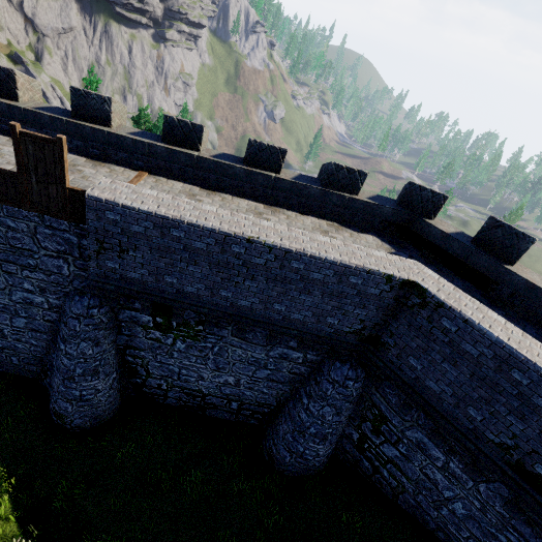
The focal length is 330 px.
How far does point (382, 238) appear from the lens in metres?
12.1

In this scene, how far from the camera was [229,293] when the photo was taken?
8.90 metres

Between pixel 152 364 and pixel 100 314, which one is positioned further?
pixel 152 364

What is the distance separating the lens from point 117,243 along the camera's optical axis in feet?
26.4

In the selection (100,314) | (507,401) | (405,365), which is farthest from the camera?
(100,314)

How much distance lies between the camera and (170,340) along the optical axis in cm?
1094

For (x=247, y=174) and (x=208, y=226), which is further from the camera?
(x=247, y=174)

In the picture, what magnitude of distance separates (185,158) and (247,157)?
2083 millimetres

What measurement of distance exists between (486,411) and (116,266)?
960 centimetres

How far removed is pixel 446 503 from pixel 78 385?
11530mm

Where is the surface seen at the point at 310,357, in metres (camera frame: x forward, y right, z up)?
(11.10, 1.25, -2.79)

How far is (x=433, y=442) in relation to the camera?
9.63 m

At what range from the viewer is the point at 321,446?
11.4 meters

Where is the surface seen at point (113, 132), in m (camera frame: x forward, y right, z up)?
(10.20, -5.15, 4.49)

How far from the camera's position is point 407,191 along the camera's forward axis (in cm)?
1177

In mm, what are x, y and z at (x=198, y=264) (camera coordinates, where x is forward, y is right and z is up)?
(8349, -1891, 187)

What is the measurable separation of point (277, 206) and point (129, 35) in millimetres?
86853

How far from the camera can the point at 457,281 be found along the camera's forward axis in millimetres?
11150

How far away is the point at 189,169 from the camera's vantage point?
11.0 metres

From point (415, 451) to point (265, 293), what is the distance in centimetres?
662

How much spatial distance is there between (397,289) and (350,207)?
167 inches

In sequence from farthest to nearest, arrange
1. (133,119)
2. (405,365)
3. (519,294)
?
(133,119), (519,294), (405,365)

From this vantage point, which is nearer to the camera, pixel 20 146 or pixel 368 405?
pixel 20 146
